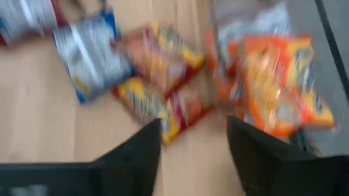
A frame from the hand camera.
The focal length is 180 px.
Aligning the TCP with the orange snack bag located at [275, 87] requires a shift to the right.
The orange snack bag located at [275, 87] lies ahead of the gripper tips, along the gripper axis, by 0.12m.
